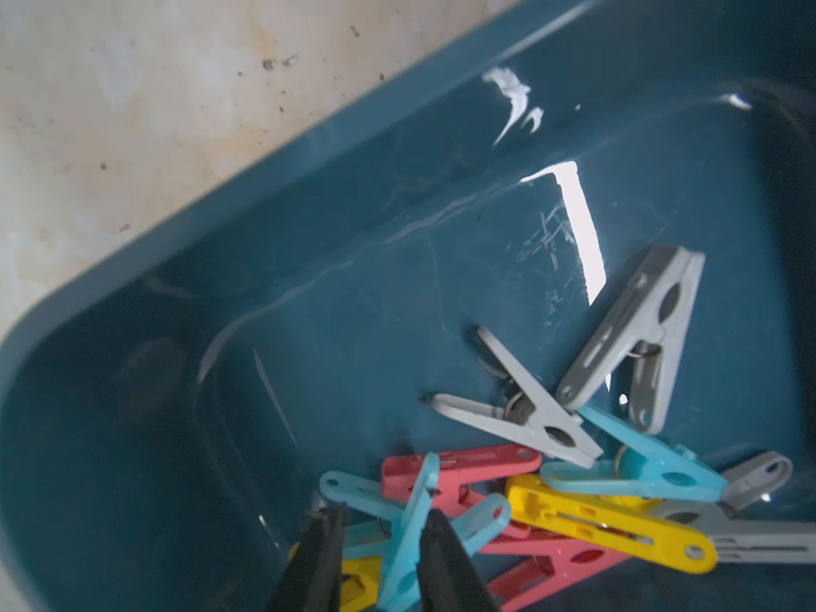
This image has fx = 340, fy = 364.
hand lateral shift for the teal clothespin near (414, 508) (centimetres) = right 1.4
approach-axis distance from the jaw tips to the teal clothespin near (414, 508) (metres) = 0.007
